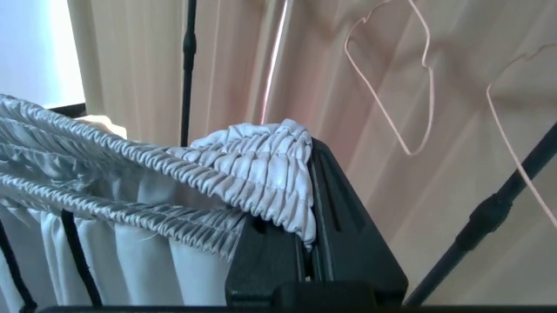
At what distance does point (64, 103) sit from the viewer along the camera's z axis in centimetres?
153.8

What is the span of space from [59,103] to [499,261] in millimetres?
2044

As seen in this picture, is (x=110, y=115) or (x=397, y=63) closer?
(x=397, y=63)

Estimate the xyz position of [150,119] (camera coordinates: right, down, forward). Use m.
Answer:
(-0.516, -0.157, 1.168)

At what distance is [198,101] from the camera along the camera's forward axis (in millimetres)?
1005

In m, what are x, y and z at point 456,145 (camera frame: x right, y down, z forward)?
(0.388, -0.026, 0.603)

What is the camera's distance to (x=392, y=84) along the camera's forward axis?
0.622 metres

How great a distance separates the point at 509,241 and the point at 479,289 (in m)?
0.170

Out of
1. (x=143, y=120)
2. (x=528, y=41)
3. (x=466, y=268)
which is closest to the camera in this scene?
(x=528, y=41)

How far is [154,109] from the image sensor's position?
3.698 feet

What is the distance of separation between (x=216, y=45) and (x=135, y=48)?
382 mm

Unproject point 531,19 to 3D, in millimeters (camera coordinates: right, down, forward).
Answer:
(423, -229, 463)

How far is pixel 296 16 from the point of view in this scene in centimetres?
67.0

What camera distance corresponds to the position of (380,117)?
2.189 ft

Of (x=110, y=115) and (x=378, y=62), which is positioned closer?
(x=378, y=62)

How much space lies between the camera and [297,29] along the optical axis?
26.85 inches

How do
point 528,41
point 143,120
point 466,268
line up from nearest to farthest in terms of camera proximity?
point 528,41 → point 466,268 → point 143,120

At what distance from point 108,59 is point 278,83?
80.7 centimetres

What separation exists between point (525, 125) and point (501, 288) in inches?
16.38

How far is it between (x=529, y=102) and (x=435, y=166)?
20.6cm

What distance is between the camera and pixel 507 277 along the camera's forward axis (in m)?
0.659

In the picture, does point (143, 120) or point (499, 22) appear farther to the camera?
point (143, 120)

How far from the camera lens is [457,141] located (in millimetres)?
598
